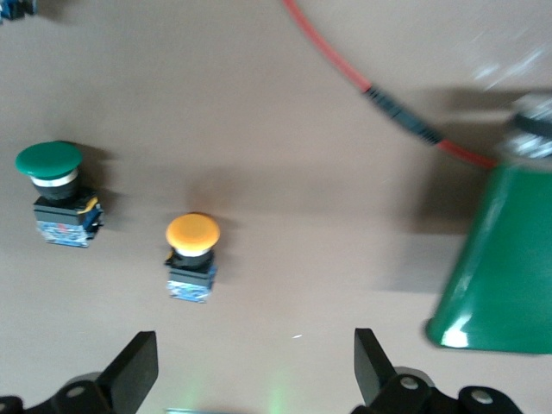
In this photo, the way the yellow-orange button at column 192, row 233 must go, left or right, to reach the green button at column 47, row 159 is left.
Toward the green button at column 47, row 159, the yellow-orange button at column 192, row 233 must move in the image in this vertical direction: up.
